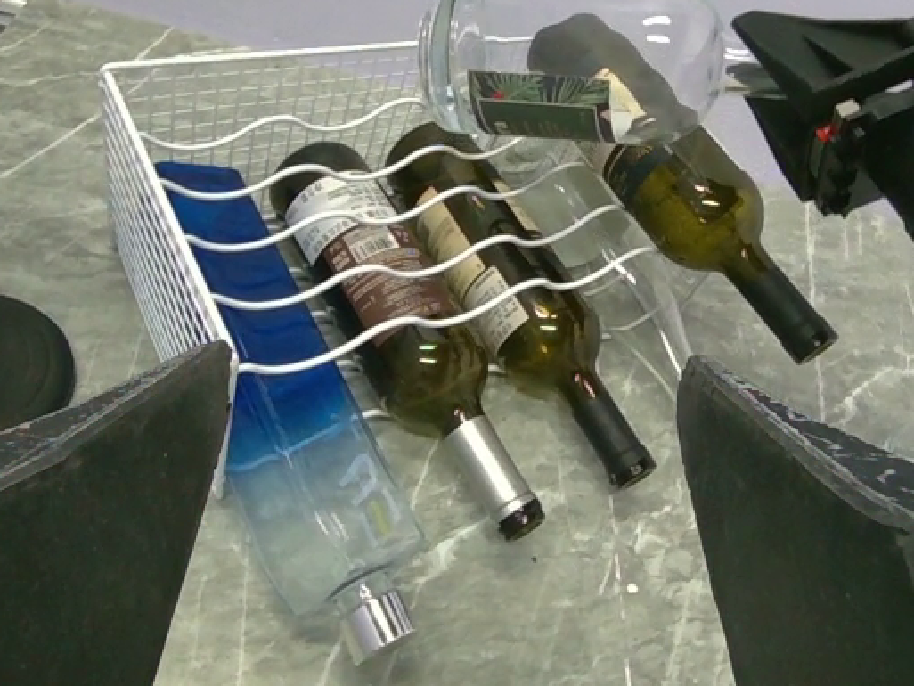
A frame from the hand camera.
Out of the blue bottle @ (332,522) and the wine rack @ (205,109), the TCP is closer to the blue bottle.
